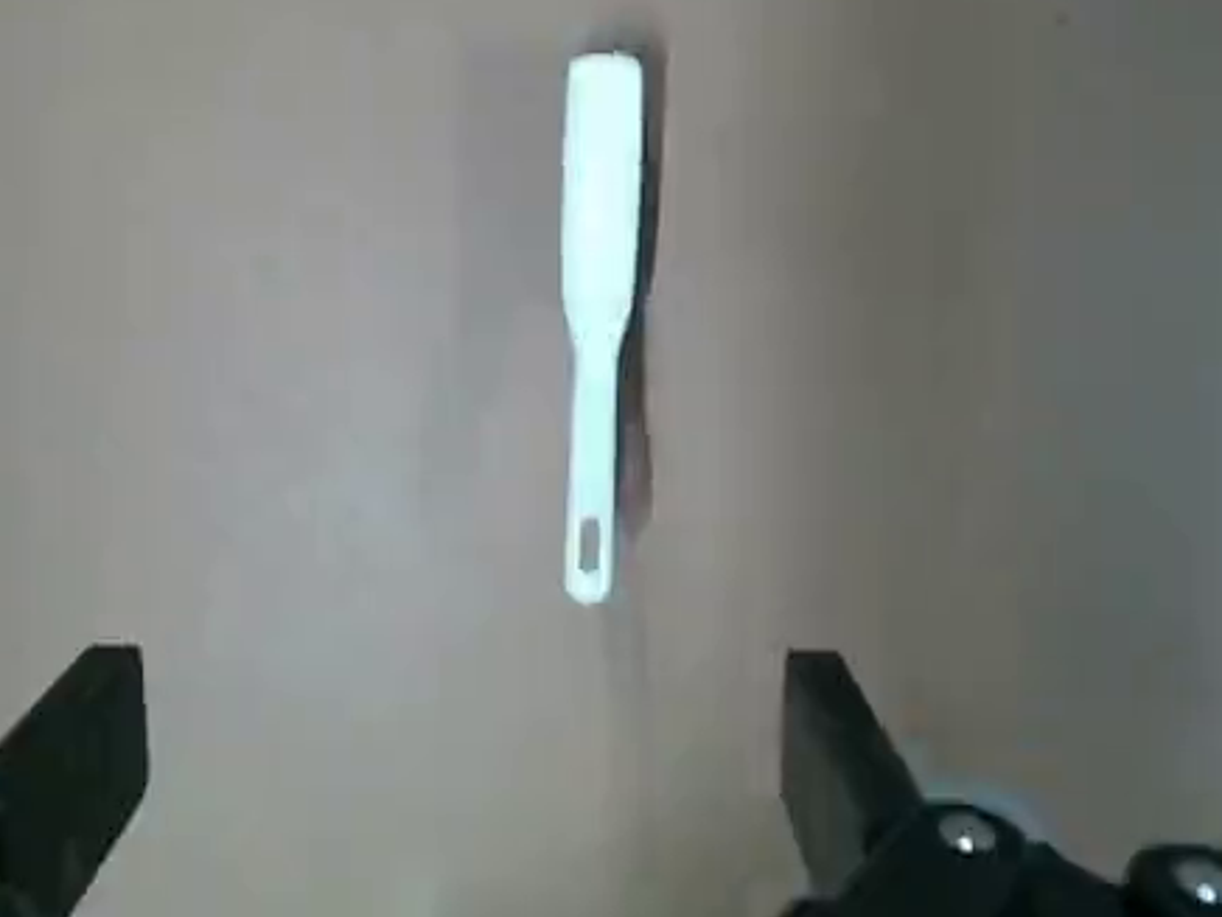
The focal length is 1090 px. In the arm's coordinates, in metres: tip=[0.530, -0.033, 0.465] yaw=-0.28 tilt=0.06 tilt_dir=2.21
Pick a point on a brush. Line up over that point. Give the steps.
Brush: pixel (595, 315)
Spot straight below the gripper: (569, 331)
Gap right in the image ≈ 0.015 m
Gap up in the image ≈ 0.015 m
Image right, in the arm's axes = (cos(yaw), sin(yaw)) = (cos(-0.28), sin(-0.28)) = (0.961, -0.276)
Image up, in the arm's axes = (-sin(yaw), cos(yaw)) = (0.276, 0.961)
Move = gap right * image right + gap up * image up = 0.015 * (0.961, -0.276) + 0.015 * (0.276, 0.961) = (0.019, 0.010) m
New position = tip + move = (0.530, -0.033) + (0.019, 0.010) = (0.549, -0.023) m
Distance to move = sqrt(0.019^2 + 0.010^2) = 0.021 m
Lined up before moving (within 0.02 m)? 0.021 >= 0.02, so no
